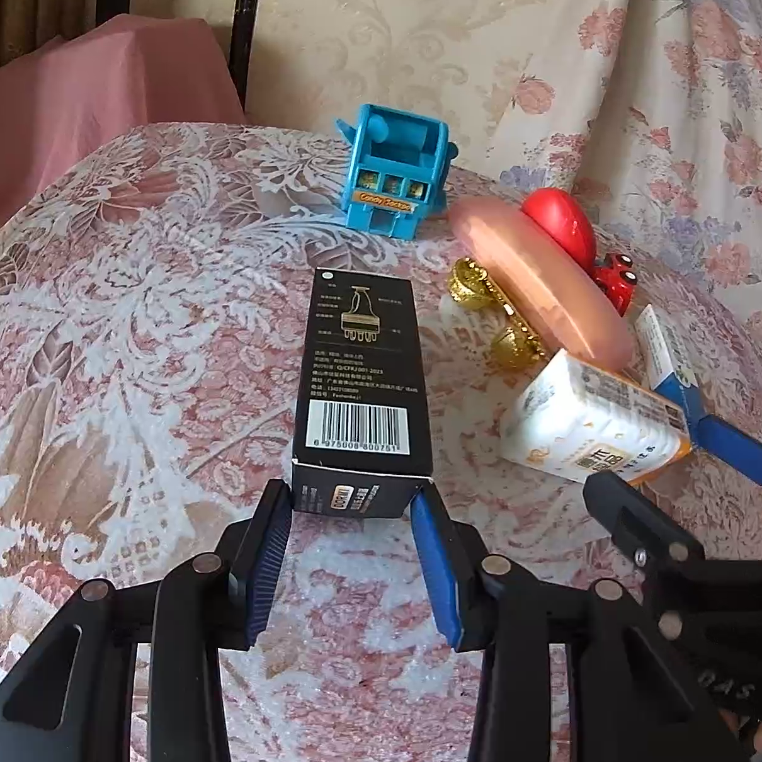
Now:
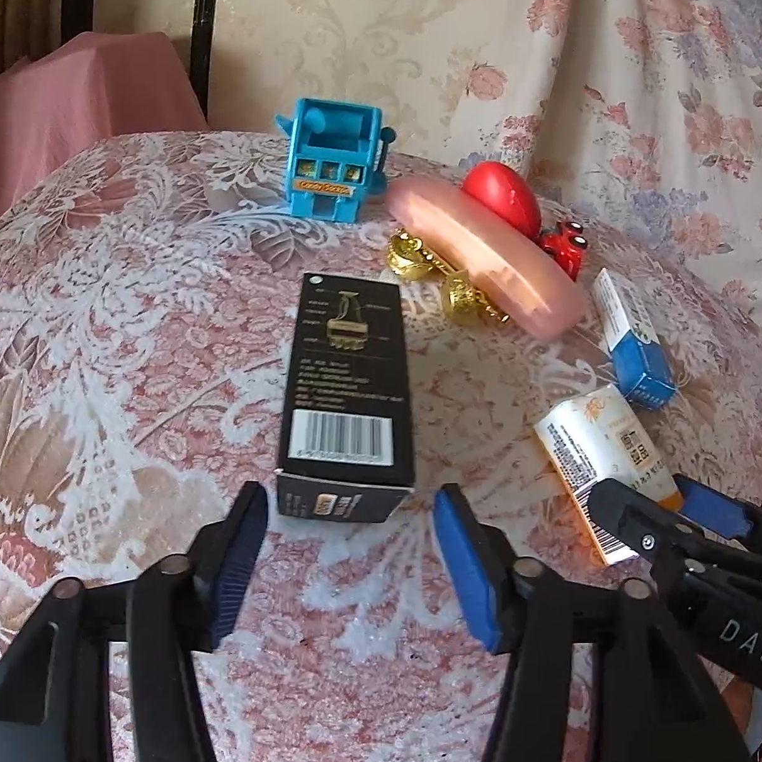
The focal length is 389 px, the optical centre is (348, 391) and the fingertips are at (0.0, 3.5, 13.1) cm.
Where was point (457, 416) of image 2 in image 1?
[514, 458]
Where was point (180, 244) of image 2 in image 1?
[229, 250]
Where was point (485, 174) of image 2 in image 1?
[547, 201]
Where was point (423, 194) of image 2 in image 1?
[484, 216]
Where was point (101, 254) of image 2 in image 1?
[142, 254]
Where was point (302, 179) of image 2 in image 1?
[363, 191]
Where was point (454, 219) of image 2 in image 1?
[513, 244]
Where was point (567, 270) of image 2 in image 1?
[616, 305]
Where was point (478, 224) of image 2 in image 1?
[535, 251]
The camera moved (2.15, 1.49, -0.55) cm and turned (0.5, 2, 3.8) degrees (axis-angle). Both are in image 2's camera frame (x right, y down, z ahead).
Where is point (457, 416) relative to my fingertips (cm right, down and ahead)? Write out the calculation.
Same point in image 1: (514, 458)
Lens distortion: too large to triangulate
Depth ≈ 16.4 cm
Right of the camera = (x - centre x) × depth / focal length = (457 - 348) × 16.4 / 389 = 4.6 cm
Down from the camera = (y - centre y) × depth / focal length = (416 - 391) × 16.4 / 389 = 1.1 cm
From the fingertips = (right, down, depth) - fingertips = (4.6, 1.1, 16.4) - (0.0, 3.5, 13.1) = (4.6, -2.4, 3.3) cm
Between the fingers? no
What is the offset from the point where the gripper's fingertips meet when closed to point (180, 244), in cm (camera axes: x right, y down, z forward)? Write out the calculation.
Same point in image 1: (229, 250)
Lens distortion: too large to triangulate
Depth ≈ 20.3 cm
Right of the camera ≈ -9.9 cm
Down from the camera ≈ -8.7 cm
From the fingertips = (right, down, depth) - fingertips = (-9.9, -8.7, 20.3) - (0.0, 3.5, 13.1) = (-9.9, -12.2, 7.2) cm
Between the fingers? no
